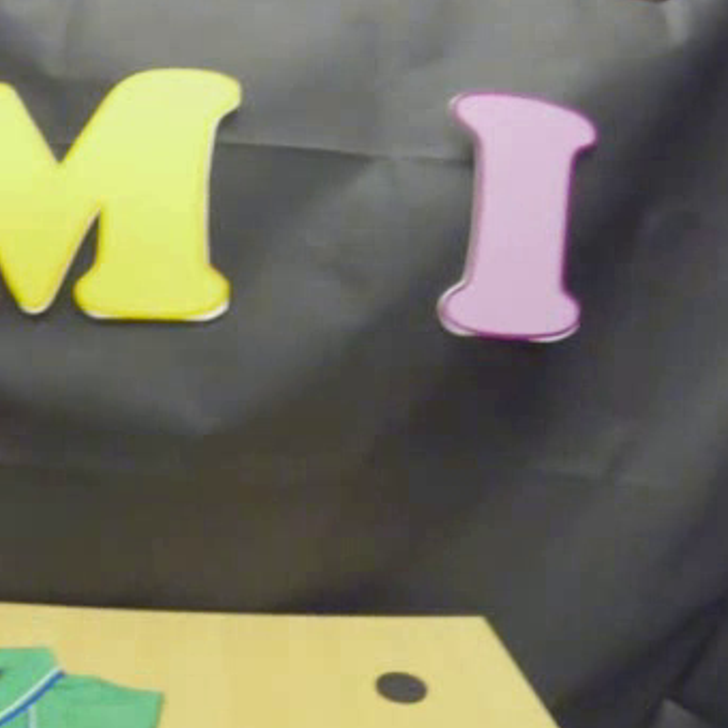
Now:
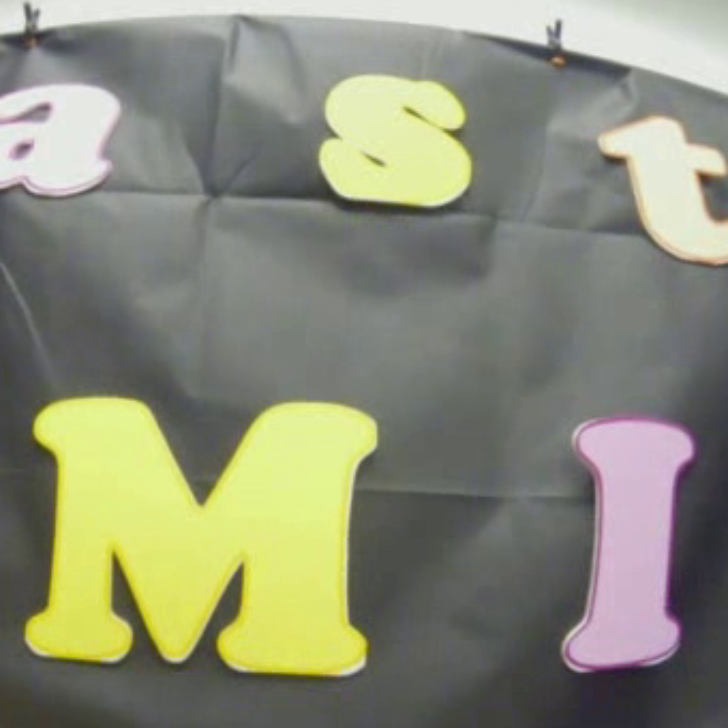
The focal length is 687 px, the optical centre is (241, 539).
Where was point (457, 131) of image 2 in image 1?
out of view
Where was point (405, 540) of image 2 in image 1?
[270, 191]
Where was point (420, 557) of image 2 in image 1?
[285, 206]
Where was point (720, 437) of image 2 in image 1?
[629, 135]
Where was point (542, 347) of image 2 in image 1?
[428, 32]
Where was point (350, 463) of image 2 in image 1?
[211, 118]
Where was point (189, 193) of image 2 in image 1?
out of view
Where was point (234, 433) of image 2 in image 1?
[94, 98]
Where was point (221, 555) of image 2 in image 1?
[78, 206]
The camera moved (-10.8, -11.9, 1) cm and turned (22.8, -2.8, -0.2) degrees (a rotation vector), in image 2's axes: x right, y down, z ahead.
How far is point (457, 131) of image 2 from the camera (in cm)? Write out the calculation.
In image 1: out of view, so can't triangulate
Estimated depth ≈ 73.0 cm
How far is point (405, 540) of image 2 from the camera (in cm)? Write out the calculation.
In image 1: (270, 191)
Lens distortion: too large to triangulate
Estimated depth ≈ 68.4 cm
